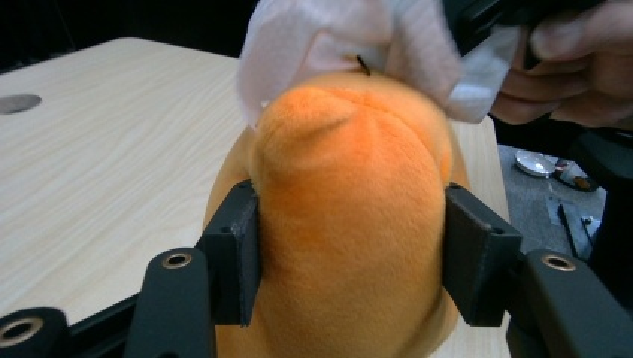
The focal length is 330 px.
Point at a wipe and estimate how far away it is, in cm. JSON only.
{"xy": [311, 36], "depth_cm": 10.5}
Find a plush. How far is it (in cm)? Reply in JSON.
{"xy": [348, 157], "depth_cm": 7.6}
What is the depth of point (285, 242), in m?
0.08
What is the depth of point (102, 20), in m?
1.24
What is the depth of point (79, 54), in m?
0.48
